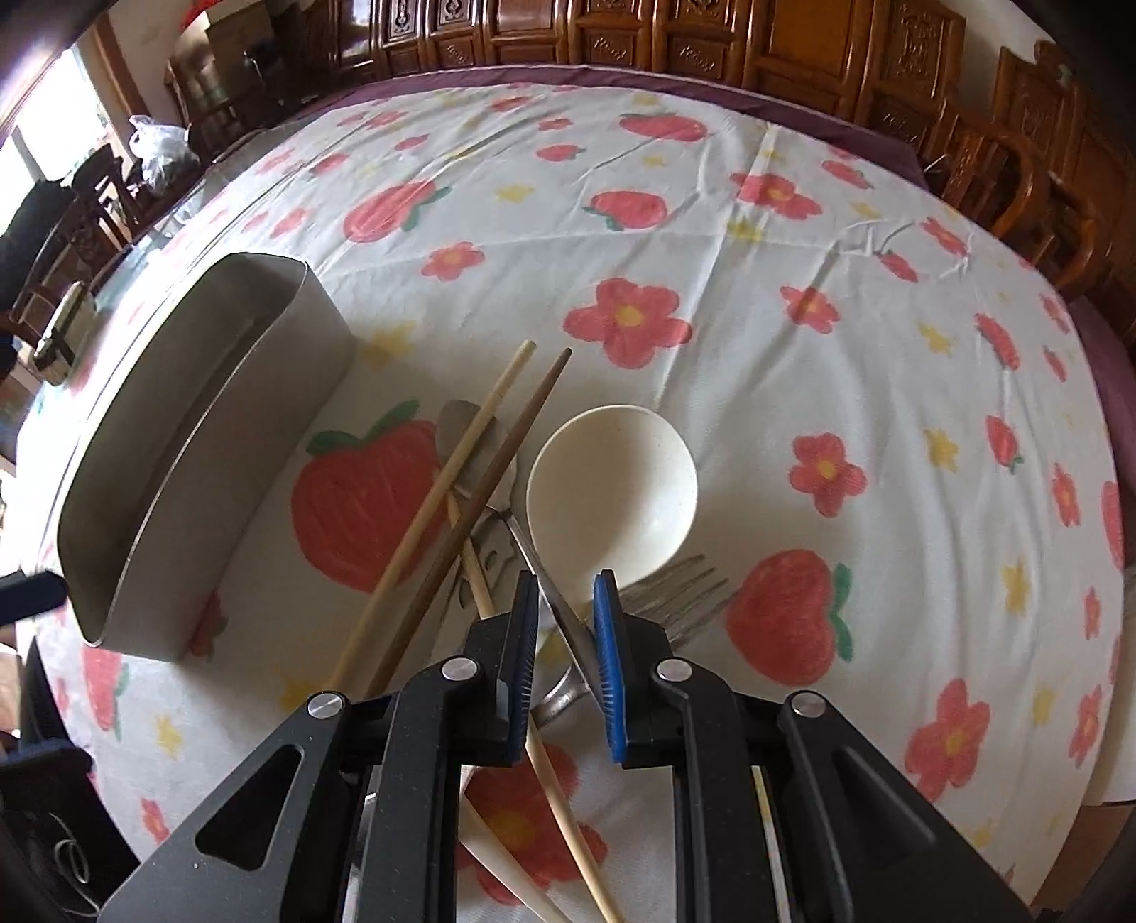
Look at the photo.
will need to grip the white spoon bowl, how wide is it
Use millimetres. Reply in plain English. About 60 millimetres across.
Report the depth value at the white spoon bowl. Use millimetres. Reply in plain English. Somewhere near 145 millimetres.
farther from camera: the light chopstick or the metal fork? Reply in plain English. My answer is the light chopstick.
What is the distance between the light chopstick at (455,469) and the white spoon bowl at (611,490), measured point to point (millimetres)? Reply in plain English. Looks like 61 millimetres.
